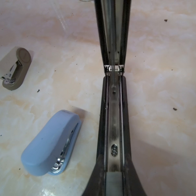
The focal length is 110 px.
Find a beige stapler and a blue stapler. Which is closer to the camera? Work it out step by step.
Beige stapler: at (13, 67), depth ≈ 17.0 cm
Blue stapler: at (51, 144), depth ≈ 9.8 cm
Compare the depths: 9.8 < 17.0
Closer to the camera: blue stapler
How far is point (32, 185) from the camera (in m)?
0.116
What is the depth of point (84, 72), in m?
0.173
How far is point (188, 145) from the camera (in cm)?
11.6
